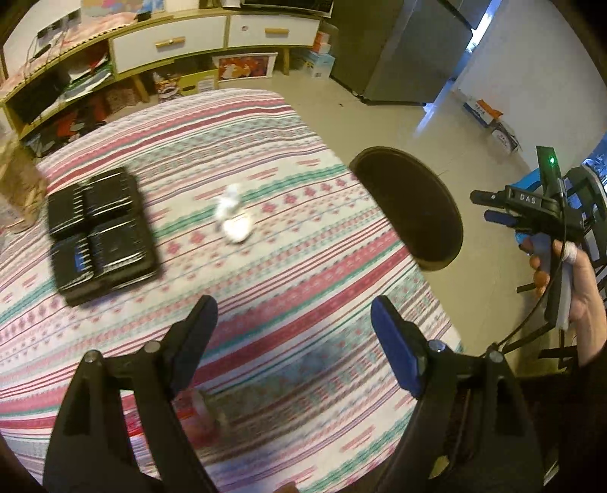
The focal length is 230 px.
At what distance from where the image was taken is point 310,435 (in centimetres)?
15.6

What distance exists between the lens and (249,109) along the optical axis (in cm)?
34.2

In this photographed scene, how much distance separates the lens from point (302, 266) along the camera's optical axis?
0.24 m

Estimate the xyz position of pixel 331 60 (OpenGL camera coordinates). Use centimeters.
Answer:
(21.5, 102.4, -103.8)

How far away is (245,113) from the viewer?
33.3cm

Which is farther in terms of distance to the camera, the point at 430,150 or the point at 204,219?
the point at 430,150

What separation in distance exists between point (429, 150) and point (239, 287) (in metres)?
1.23

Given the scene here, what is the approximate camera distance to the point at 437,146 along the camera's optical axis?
1079 mm

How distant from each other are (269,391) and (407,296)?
186 mm

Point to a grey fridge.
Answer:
(402, 49)

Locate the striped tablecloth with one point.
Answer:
[266, 159]

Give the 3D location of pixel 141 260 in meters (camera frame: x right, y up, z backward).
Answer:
(-0.131, -0.019, -0.171)

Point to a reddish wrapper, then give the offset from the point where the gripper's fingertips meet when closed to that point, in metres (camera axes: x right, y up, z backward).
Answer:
(195, 413), offset (-0.085, -0.119, -0.018)

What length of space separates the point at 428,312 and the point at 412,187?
323mm

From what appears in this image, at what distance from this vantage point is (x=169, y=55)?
622 millimetres

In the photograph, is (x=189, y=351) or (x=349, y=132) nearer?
(x=189, y=351)

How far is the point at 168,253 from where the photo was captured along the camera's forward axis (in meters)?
0.21

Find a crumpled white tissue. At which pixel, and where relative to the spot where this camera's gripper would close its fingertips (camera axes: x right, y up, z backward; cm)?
(231,216), offset (-6.0, 5.6, -9.2)

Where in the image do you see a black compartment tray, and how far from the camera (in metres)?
(101,231), 0.150 metres

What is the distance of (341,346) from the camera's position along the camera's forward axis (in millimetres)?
204

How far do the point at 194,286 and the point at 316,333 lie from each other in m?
0.12
